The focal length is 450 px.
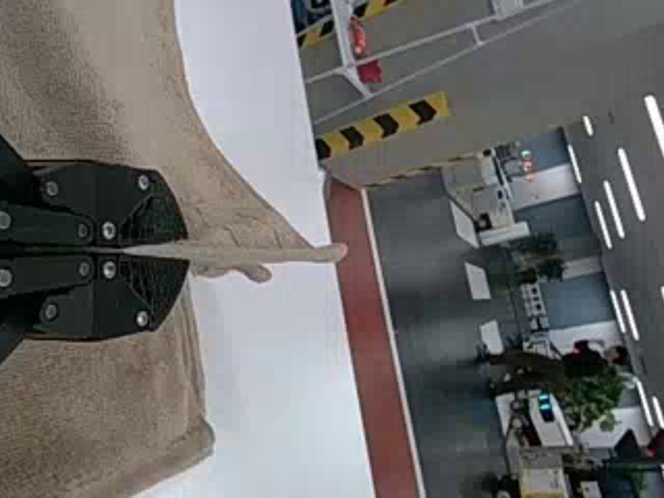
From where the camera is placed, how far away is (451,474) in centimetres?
357.6

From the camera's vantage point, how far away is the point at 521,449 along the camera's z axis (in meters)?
5.840

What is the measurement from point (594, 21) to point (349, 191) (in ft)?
5.532

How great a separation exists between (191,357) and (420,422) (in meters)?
3.251

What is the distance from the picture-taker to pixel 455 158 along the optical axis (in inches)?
109.49

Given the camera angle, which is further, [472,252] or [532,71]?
[472,252]

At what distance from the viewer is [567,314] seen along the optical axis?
12.164 metres

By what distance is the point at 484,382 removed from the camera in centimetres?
561.8

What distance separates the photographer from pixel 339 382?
18.92 inches

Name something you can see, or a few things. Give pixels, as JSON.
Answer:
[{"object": "towel", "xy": [90, 413]}]

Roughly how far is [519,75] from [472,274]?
512.5 cm

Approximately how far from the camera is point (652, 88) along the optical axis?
224.7cm

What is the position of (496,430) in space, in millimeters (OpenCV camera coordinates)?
(2067, 2275, 5591)

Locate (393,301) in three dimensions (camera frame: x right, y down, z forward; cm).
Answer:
(45.4, 39.1, 333.5)

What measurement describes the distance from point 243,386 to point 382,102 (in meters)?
2.048

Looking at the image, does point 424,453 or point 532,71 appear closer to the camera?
point 532,71

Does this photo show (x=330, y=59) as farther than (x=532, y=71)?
Yes

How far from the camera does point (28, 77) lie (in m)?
0.246
